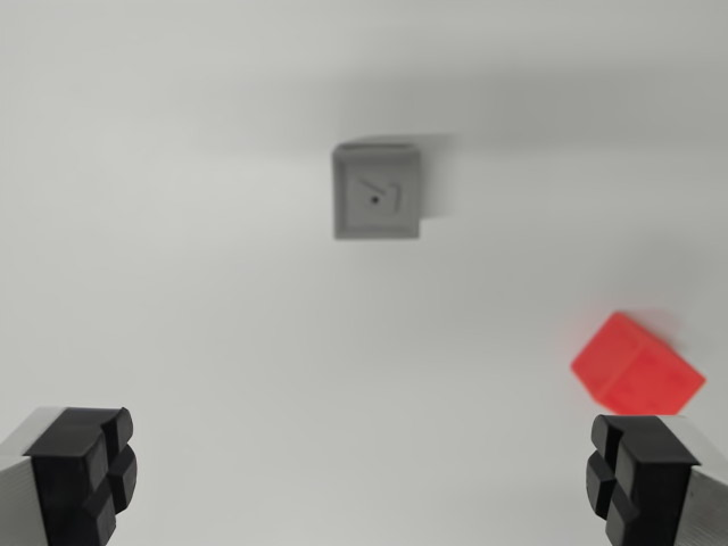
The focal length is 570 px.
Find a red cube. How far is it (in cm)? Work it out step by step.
Position in the image: (628, 369)
Opposite edges: (607, 408), (663, 342)
Span in pixels = √((663 − 607)² + (408 − 342)²) = 87 px
Physical span ≈ 5.9 cm
Distance from the camera = focal length × physical span / span in pixels = 570 × 5.9 / 87 = 38.7 cm
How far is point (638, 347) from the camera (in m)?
0.386
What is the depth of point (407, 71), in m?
0.384
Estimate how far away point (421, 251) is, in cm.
41.9
